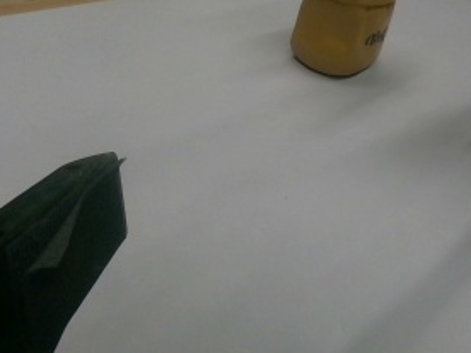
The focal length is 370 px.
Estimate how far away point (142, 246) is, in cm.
17.2
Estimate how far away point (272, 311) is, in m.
0.156
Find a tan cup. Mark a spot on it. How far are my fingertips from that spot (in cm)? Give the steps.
Where the fingertips would meet: at (300, 173), depth ≈ 11.4 cm
Tan cup: at (347, 9), depth ≈ 27.2 cm
Forward = object depth − fingertip depth = 27.2 − 11.4 = 15.8 cm
Right of the fingertips ≈ 4.8 cm
Down from the fingertips ≈ -11.0 cm
Distance = √(forward² + right² + down²) = √(15.8² + 4.8² + (-11.0)²) = 19.8 cm
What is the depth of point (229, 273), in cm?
16.7
